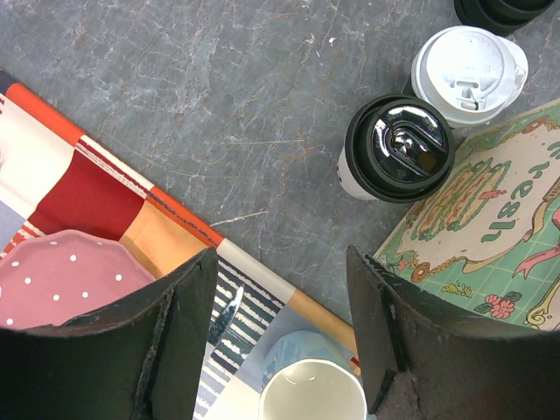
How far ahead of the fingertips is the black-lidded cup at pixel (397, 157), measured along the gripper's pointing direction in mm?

118 mm

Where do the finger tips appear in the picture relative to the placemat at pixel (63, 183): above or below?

below

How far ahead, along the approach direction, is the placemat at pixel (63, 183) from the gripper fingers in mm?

176 mm

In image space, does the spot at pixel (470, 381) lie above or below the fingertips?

below

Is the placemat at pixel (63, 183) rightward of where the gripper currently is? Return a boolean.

false

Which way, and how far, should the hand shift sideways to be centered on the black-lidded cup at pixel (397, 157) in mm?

right 88 mm

